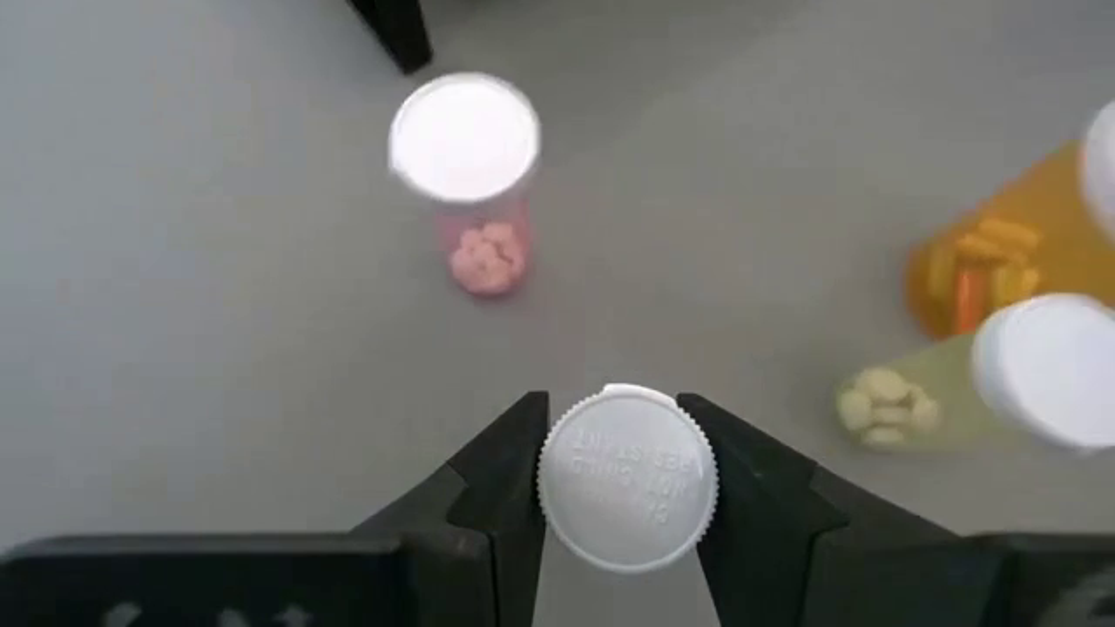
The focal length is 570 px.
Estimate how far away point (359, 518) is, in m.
0.143
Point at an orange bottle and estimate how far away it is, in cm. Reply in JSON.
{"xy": [993, 262], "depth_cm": 14.0}
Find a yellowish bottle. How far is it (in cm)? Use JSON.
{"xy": [1028, 377], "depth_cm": 9.8}
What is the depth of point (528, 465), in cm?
7.7
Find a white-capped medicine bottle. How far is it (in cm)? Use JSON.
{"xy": [629, 479], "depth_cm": 8.0}
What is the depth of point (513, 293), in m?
0.163
